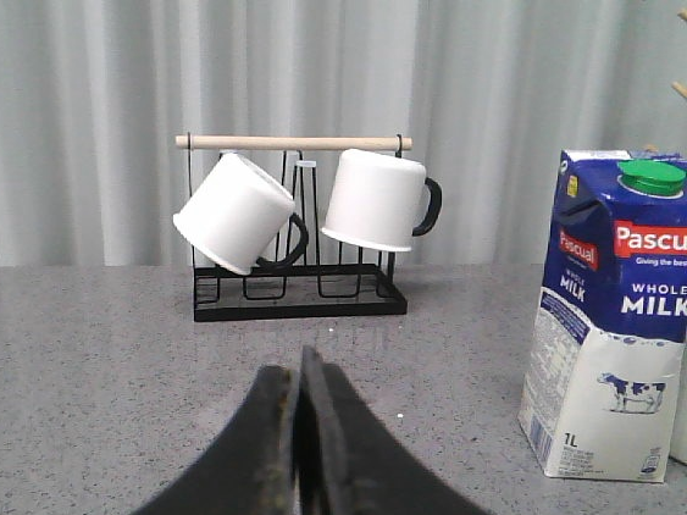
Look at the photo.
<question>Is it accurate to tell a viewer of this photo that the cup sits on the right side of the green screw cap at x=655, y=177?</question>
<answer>no</answer>
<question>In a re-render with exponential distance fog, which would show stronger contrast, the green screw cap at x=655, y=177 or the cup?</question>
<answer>the green screw cap</answer>
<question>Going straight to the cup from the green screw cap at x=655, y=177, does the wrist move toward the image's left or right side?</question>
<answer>left</answer>
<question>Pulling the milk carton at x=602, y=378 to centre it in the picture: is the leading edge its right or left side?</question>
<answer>left</answer>
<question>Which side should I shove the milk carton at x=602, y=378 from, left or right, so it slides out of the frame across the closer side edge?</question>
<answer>left</answer>
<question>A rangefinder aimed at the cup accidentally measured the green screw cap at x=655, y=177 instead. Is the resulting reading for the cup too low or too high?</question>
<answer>too low</answer>
